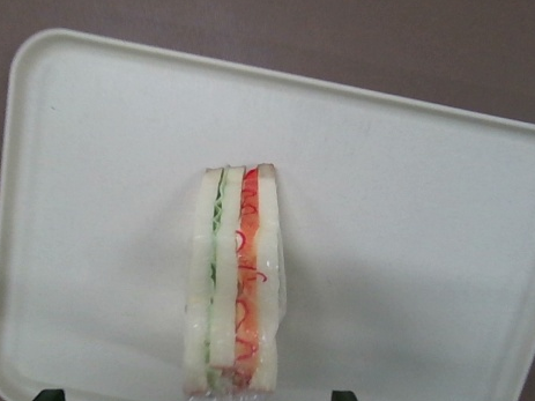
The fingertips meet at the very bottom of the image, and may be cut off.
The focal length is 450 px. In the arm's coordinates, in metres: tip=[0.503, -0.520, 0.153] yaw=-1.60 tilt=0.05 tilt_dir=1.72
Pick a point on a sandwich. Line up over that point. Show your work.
Sandwich: pixel (235, 284)
Where the gripper would land: (218, 330)
Gap right in the image ≈ 0.008 m
Gap up in the image ≈ 0.023 m
Image right, in the arm's axes = (cos(yaw), sin(yaw)) = (cos(-1.60), sin(-1.60)) = (-0.029, -1.000)
Image up, in the arm's axes = (-sin(yaw), cos(yaw)) = (1.000, -0.029)
Move = gap right × image right + gap up × image up = 0.008 × (-0.029, -1.000) + 0.023 × (1.000, -0.029) = (0.023, -0.009) m
Goal = tip + move = (0.503, -0.520) + (0.023, -0.009) = (0.526, -0.529) m
Length of the move = √(0.023² + (-0.009)²) = 0.025 m
Lined up before the move (within 0.02 m)? 0.025 ≥ 0.02, so no
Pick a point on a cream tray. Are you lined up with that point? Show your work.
Cream tray: pixel (405, 213)
Where the gripper would land: (218, 330)
Gap right in the image ≈ 0.116 m
Gap up in the image ≈ 0.054 m
Image right, in the arm's axes = (cos(yaw), sin(yaw)) = (cos(-1.60), sin(-1.60)) = (-0.029, -1.000)
Image up, in the arm's axes = (-sin(yaw), cos(yaw)) = (1.000, -0.029)
Move = gap right × image right + gap up × image up = 0.116 × (-0.029, -1.000) + 0.054 × (1.000, -0.029) = (0.051, -0.118) m
Goal = tip + move = (0.503, -0.520) + (0.051, -0.118) = (0.554, -0.638) m
Length of the move = √(0.051² + (-0.118)²) = 0.129 m
Lined up (within 0.02 m)? 0.129 ≥ 0.02, so no
